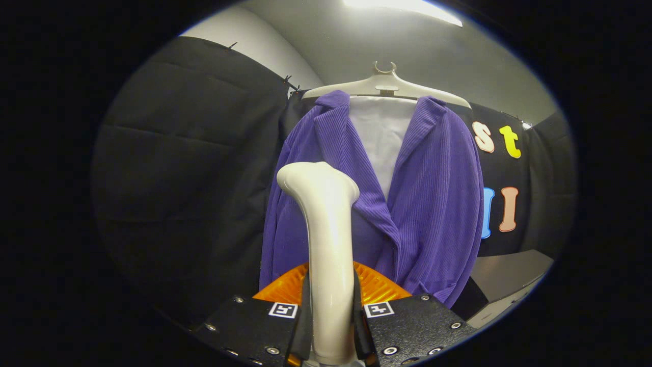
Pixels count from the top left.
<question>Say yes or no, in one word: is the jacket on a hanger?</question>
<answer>Yes</answer>
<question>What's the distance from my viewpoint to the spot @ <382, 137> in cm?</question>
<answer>24.8</answer>
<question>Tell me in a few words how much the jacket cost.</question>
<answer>Can't tell from the photo.</answer>
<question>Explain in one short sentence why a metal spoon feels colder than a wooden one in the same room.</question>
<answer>Metal conducts heat away from your hand faster than wood does.</answer>
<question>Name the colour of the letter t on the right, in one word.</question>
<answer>Yellow</answer>
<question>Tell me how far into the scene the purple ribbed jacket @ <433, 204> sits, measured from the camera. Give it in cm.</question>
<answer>19.6</answer>
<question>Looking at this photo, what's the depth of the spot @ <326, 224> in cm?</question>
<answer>12.2</answer>
